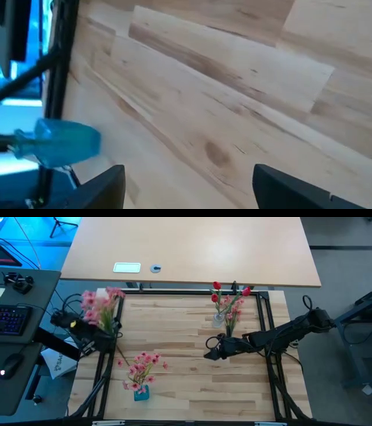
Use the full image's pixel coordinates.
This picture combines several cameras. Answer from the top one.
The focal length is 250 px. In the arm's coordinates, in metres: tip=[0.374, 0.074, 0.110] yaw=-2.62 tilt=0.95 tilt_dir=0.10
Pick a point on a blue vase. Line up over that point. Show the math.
Blue vase: at (59, 141)
Where the gripper would land: (307, 156)
Gap right in the picture ~ -0.343 m
Gap up in the picture ~ -0.003 m
Picture right, in the arm's axes = (cos(yaw), sin(yaw)) = (cos(-2.62), sin(-2.62)) = (-0.867, -0.498)
Picture up, in the arm's axes = (-sin(yaw), cos(yaw)) = (0.498, -0.867)
Move = gap right * picture right + gap up * picture up = -0.343 * (-0.867, -0.498) + (-0.003) * (0.498, -0.867) = (0.296, 0.173) m
Target = tip + move = (0.374, 0.074) + (0.296, 0.173) = (0.670, 0.247) m
Length of the move = sqrt(0.296**2 + 0.173**2) = 0.343 m
Lined up before the move (within 0.02 m)? 0.343 >= 0.02, so no
